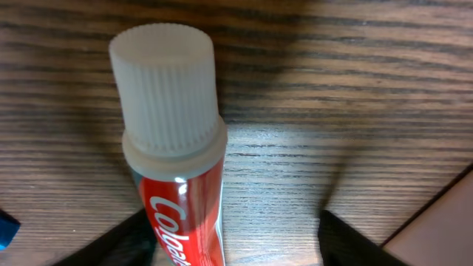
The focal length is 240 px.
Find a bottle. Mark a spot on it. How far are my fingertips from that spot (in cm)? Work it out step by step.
Where the fingertips would meet: pixel (235, 218), depth ≈ 9.5 cm
Bottle: pixel (161, 52), depth ≈ 4.0 cm
Forward = object depth - fingertip depth = 4.0 - 9.5 = -5.5 cm
Right of the fingertips ≈ -1.2 cm
Down from the fingertips ≈ -4.7 cm
Straight-line distance = √(forward² + right² + down²) = √((-5.5)² + (-1.2)² + (-4.7)²) = 7.3 cm
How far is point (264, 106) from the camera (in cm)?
6.2
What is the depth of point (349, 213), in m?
0.097
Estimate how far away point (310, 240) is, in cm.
11.3
